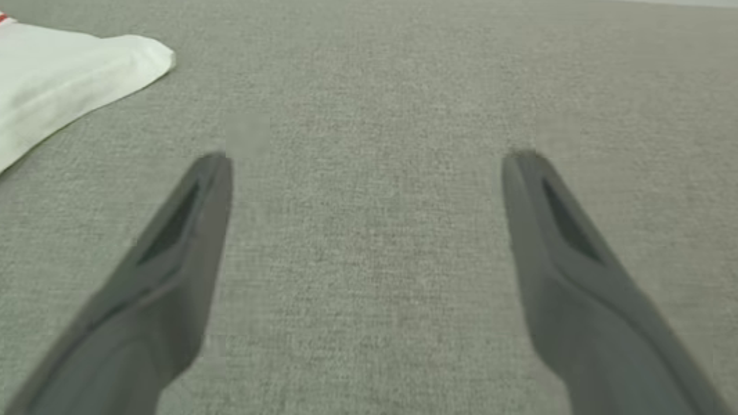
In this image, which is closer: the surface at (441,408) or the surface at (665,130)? surface at (441,408)
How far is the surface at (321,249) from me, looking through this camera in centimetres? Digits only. 24.2
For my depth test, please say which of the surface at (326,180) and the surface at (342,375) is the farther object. surface at (326,180)
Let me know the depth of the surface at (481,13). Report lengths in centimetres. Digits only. 41.7
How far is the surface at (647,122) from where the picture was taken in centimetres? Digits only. 31.1
